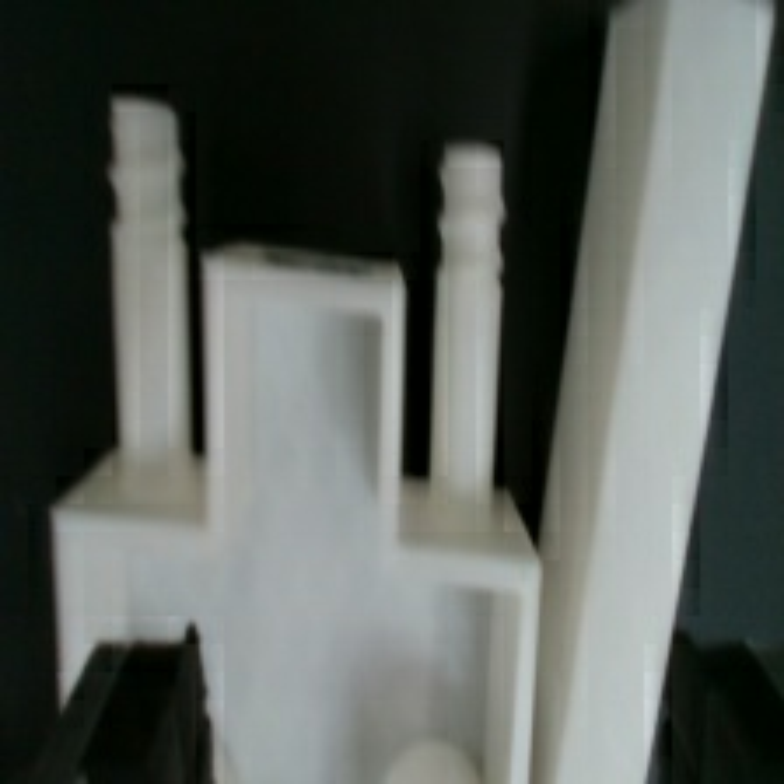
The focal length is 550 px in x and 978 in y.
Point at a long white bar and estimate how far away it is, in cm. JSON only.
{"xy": [649, 386], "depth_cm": 11.2}
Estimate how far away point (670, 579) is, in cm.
11.7
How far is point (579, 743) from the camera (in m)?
0.121
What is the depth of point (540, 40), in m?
0.133
